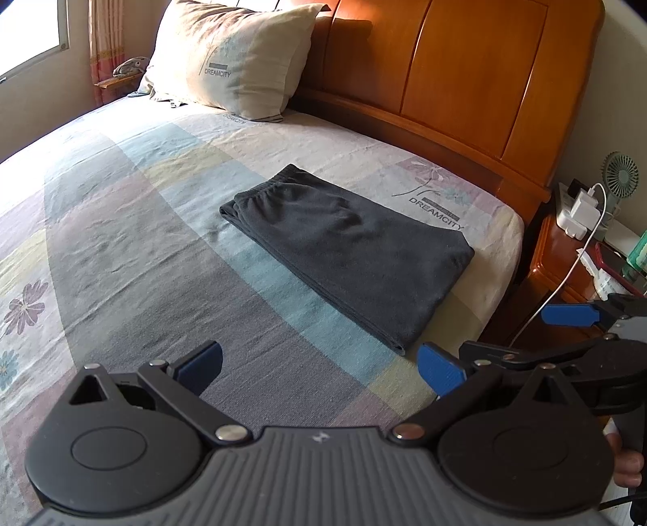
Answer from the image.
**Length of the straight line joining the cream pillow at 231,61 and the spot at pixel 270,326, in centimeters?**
around 69.4 cm

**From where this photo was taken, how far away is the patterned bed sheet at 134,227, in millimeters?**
around 416 mm

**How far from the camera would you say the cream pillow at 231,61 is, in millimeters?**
around 613 mm

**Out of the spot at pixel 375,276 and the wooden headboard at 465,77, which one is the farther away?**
the wooden headboard at 465,77

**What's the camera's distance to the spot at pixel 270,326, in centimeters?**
around 32.5 cm

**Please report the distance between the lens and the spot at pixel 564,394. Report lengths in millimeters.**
around 61 mm

